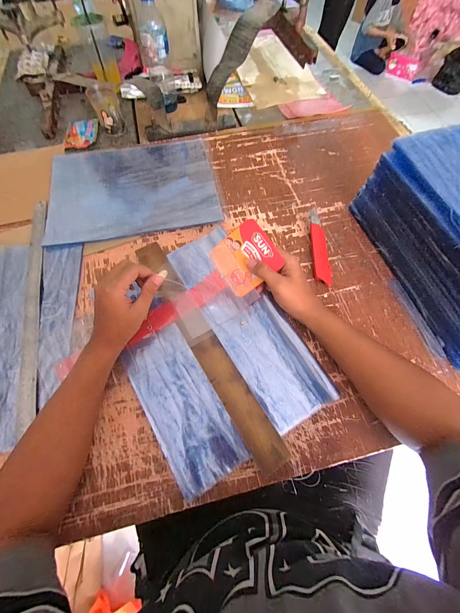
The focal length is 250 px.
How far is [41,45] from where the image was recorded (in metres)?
0.88

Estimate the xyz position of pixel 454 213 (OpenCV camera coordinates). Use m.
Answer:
(0.318, -0.132, 0.350)

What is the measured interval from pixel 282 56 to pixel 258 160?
1.970 feet

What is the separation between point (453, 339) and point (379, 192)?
283 mm

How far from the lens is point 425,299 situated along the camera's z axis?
42.7 cm

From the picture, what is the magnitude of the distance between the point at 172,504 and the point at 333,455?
0.24 metres

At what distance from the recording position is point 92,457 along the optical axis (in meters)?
0.36

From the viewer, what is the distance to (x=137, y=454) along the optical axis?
369mm

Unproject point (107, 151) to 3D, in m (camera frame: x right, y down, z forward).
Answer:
(-0.311, -0.394, 0.628)

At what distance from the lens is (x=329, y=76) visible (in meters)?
0.82

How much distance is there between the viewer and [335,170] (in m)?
0.60

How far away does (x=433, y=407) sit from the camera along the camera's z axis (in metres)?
0.33

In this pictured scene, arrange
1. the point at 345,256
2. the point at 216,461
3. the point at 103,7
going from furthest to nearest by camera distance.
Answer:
the point at 103,7 > the point at 345,256 > the point at 216,461

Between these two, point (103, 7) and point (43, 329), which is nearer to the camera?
point (43, 329)

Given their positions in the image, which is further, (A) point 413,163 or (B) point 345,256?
(B) point 345,256

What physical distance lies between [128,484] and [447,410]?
45.1 centimetres

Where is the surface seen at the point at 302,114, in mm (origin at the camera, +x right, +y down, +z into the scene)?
(209, -551, 709)

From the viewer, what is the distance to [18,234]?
0.51 meters

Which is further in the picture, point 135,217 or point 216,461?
point 135,217

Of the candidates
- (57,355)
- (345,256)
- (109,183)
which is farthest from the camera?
(109,183)

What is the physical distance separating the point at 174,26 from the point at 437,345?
992 millimetres

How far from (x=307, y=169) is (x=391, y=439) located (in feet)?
1.92

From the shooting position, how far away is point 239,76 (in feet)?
2.65
